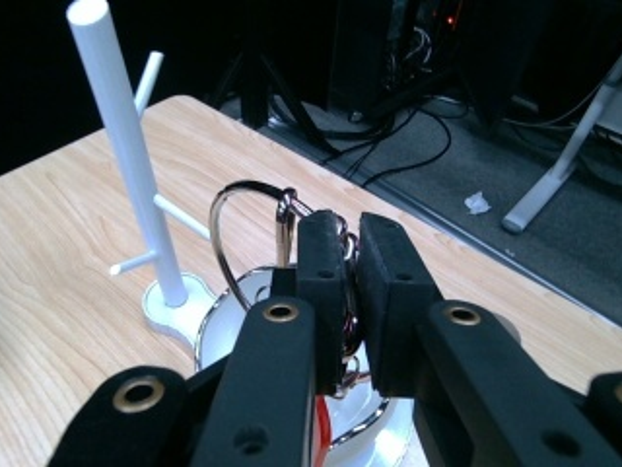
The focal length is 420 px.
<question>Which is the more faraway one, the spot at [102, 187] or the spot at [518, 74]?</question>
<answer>The spot at [518, 74].</answer>
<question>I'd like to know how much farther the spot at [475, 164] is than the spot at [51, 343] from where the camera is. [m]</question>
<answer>1.24 m.</answer>
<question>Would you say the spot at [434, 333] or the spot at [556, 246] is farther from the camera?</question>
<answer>The spot at [556, 246].</answer>
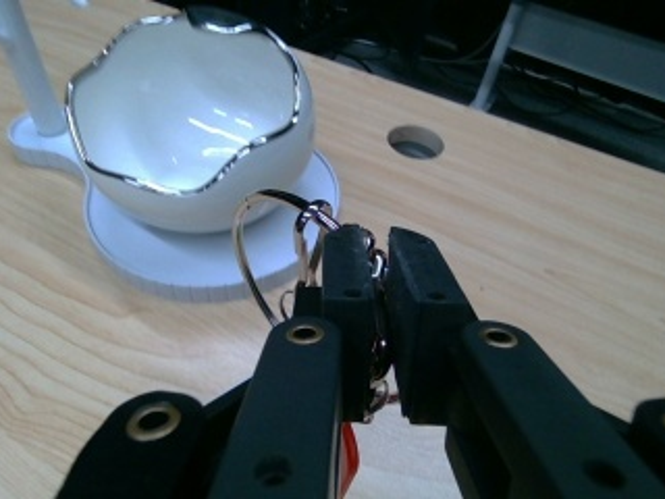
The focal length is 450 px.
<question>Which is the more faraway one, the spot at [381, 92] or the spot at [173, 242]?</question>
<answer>The spot at [381, 92].</answer>
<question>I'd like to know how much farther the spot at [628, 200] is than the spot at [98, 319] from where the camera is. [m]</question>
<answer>0.11 m.</answer>
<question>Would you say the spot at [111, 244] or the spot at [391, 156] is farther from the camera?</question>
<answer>The spot at [391, 156].</answer>
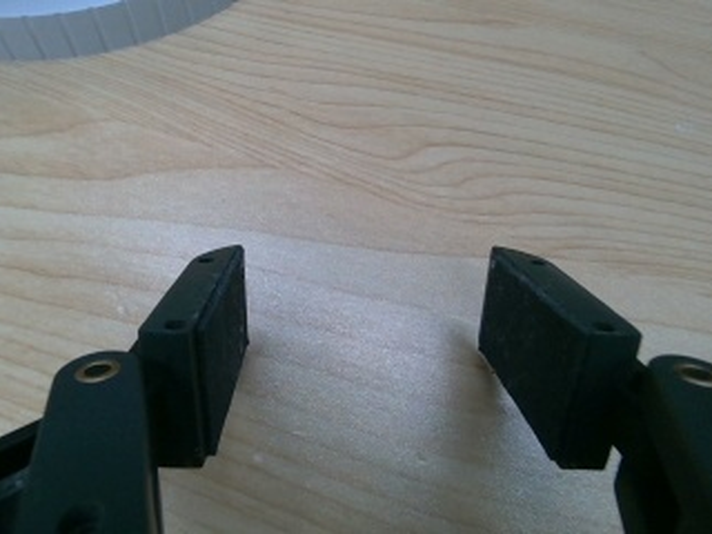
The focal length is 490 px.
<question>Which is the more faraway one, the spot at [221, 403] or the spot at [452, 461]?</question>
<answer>The spot at [452, 461].</answer>
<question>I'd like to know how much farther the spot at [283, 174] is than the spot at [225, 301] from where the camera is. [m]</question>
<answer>0.06 m.</answer>
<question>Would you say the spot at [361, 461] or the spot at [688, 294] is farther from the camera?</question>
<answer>The spot at [688, 294].</answer>
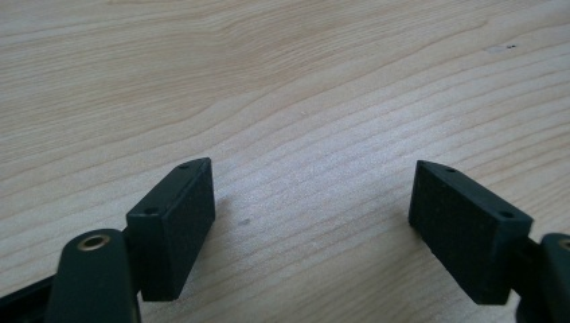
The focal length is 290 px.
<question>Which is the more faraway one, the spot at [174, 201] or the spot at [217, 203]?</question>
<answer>The spot at [217, 203].</answer>
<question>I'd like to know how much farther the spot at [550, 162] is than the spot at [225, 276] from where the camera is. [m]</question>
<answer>0.02 m.</answer>
